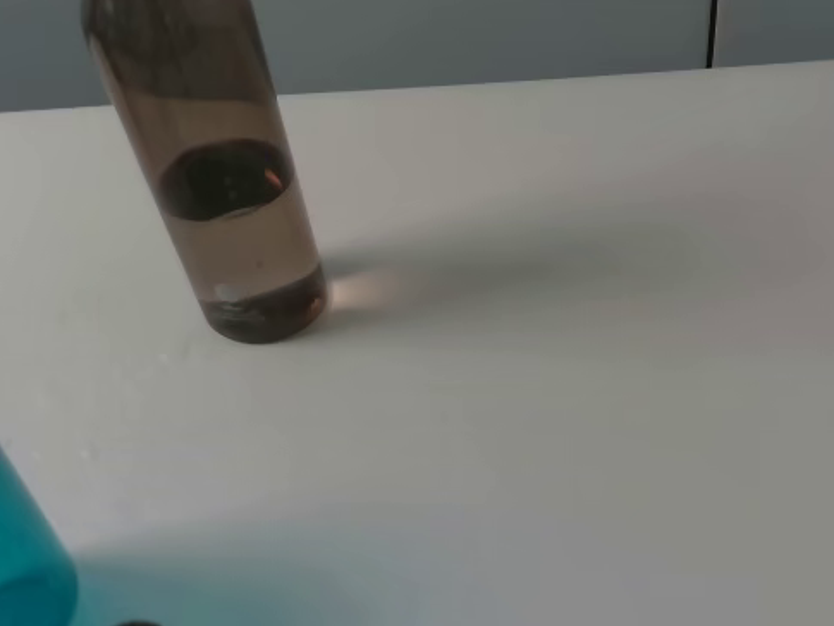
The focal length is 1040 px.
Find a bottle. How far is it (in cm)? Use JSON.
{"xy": [171, 33], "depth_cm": 39.7}
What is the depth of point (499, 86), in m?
0.663
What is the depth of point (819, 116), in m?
0.637
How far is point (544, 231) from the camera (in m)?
0.573
